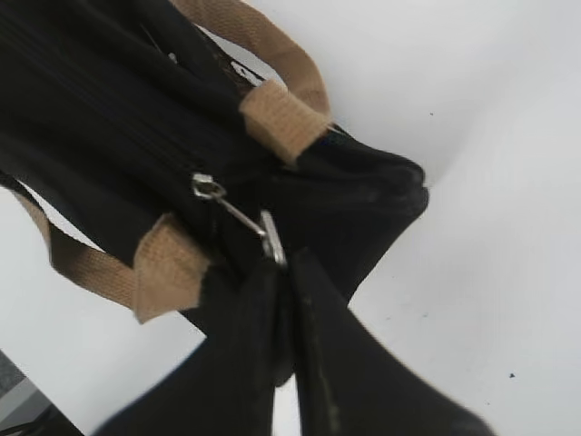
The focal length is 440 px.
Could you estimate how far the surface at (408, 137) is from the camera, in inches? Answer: 12.4 in.
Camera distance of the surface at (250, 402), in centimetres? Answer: 6.2 cm.
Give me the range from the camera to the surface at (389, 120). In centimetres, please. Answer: 31.7 cm.
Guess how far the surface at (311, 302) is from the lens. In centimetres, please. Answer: 9.2 cm.
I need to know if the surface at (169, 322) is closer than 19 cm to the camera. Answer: No.
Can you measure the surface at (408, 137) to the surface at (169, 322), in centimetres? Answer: 22.2 cm.
